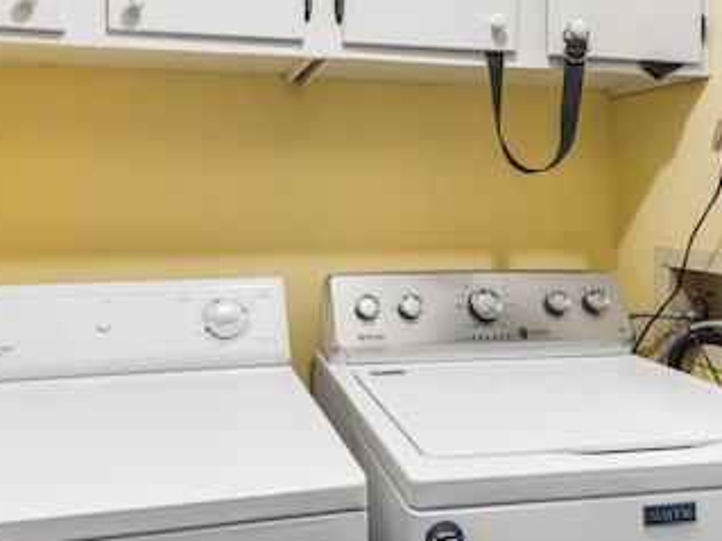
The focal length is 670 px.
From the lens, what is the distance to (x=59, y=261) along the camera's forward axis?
1507 mm

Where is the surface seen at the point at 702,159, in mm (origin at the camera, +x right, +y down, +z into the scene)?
(773, -261, 1576)

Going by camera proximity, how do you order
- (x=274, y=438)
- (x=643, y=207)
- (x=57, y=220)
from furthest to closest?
(x=643, y=207), (x=57, y=220), (x=274, y=438)

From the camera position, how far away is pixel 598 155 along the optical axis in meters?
1.88

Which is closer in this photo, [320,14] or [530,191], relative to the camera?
[320,14]

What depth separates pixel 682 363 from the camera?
1663 millimetres

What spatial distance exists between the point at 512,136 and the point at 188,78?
0.87m

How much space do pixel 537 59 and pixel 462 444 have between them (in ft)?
2.72

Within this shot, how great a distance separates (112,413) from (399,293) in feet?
2.20

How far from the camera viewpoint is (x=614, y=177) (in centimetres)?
189

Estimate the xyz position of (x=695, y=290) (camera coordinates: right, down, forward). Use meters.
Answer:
(0.79, 0.04, 1.68)

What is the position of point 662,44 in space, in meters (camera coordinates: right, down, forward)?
(0.65, -0.50, 1.46)

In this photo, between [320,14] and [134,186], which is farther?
[134,186]

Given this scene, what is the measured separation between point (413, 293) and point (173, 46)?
0.73m

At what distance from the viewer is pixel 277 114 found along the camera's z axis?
5.33 ft

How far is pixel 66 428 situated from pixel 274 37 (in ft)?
2.56

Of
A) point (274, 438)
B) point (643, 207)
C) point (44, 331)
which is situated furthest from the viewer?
point (643, 207)

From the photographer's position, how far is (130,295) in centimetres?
132

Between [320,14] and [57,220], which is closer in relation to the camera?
[320,14]

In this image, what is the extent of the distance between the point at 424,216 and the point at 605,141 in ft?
1.86

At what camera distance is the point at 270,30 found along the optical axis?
4.07 ft

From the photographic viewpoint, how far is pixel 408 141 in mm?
1730

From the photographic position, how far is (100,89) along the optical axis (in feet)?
4.90
